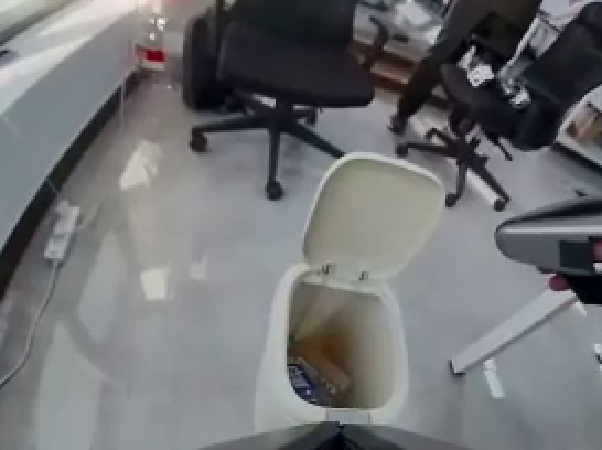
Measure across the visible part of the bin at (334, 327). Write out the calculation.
Real size ≈ 20.6 cm
Edges: (277, 284), (397, 307)
Apparent size = √((397 - 277)² + (307 - 284)²) = 122 px
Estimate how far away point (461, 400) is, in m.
0.931
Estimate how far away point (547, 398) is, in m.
1.029
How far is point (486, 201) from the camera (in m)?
1.659
